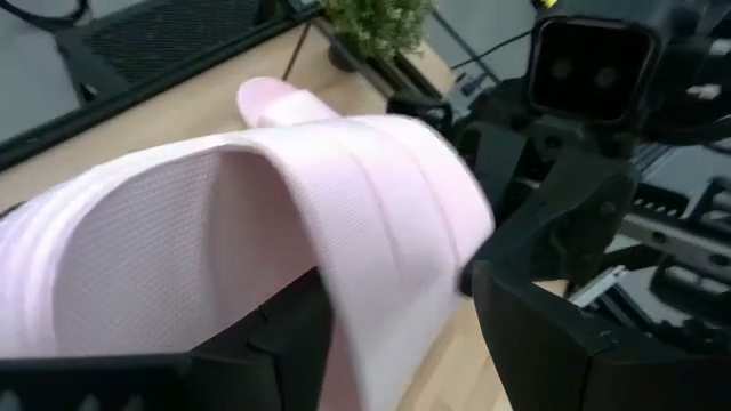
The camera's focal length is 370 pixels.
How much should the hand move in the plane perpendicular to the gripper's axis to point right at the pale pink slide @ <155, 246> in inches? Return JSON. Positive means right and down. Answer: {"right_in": -2.8, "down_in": -0.4}
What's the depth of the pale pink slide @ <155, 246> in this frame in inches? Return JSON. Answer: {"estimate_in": 4.1}
